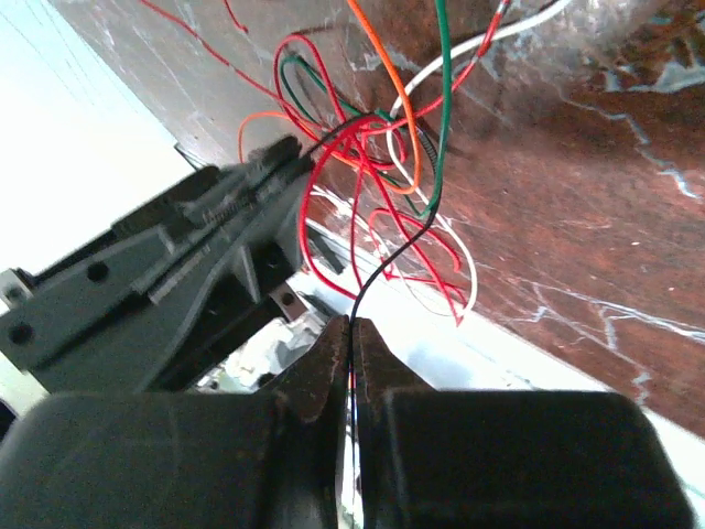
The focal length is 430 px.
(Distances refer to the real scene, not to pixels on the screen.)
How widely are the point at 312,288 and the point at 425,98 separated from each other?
702mm

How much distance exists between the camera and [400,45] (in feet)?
0.410

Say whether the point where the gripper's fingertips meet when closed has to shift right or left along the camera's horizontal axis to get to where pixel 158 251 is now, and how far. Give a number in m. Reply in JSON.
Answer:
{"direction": "left", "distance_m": 0.056}

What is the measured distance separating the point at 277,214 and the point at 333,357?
5.5 centimetres

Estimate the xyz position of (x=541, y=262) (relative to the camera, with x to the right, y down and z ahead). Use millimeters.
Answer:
(71, -2, 163)

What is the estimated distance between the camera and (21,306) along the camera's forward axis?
0.140 meters

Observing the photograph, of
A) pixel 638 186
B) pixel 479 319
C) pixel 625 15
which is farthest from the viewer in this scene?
pixel 479 319

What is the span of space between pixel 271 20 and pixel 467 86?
93 millimetres

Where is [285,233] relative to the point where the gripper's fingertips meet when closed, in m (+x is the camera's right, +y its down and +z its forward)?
(-0.021, -0.031, 0.017)

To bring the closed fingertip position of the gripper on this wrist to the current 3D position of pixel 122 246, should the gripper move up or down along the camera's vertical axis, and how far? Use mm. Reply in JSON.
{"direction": "up", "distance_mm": 25}

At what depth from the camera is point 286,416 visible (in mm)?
39

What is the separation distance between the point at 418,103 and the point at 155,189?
0.659 meters

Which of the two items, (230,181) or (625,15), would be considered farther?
(230,181)

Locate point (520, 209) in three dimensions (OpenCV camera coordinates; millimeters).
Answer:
(56, -20, 146)

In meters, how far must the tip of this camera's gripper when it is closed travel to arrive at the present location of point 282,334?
1.457

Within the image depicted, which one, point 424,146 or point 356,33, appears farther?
point 424,146

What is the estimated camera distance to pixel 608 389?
210mm

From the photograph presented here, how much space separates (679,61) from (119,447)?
0.327 ft

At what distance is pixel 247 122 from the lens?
0.301m

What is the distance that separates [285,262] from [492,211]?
3.34 inches

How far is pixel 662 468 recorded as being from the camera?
0.098 ft

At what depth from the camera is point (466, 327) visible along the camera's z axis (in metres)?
0.300

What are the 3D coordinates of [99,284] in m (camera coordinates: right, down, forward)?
(-0.084, 0.006, 0.140)

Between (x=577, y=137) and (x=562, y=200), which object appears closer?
(x=577, y=137)

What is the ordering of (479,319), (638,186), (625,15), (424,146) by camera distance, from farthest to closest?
(479,319)
(424,146)
(638,186)
(625,15)

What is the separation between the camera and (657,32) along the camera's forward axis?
7.4cm

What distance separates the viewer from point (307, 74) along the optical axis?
0.180 metres
